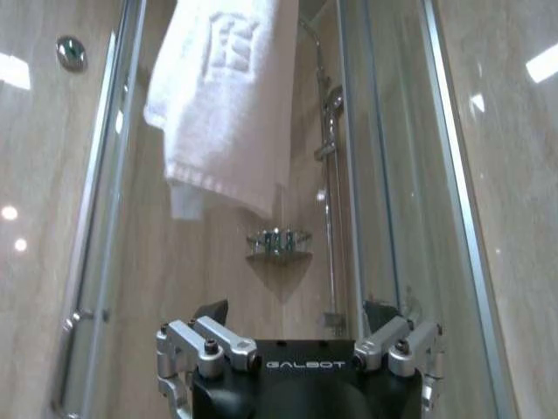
Is the spot at pixel [340, 304] at less than 1.7 metres from the camera? Return a boolean.
True

From the spot at pixel [329, 303], how far is the spot at pixel [272, 141], in m?
Around 0.807 metres.

How far does the spot at pixel [255, 38] lie from the point of view of this shot, in m?
Around 0.421 metres.

What's the z-distance of the spot at pixel [55, 71] from the camera, in m?
Around 1.024 metres.

What's the z-distance of the spot at pixel [212, 226] from the camera, in m?
Around 1.241 metres.

How long would a straight line from the spot at pixel [55, 71] to the spot at pixel [412, 127] be, in m?
Around 1.228 metres.

